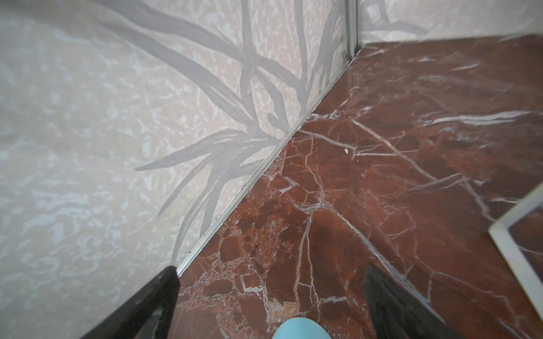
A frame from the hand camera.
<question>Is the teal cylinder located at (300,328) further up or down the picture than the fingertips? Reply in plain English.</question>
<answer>In the picture, the teal cylinder located at (300,328) appears further down.</answer>
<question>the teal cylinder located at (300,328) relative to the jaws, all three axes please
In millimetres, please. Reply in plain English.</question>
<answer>Go 29mm to the right, 113mm down and 33mm forward.</answer>
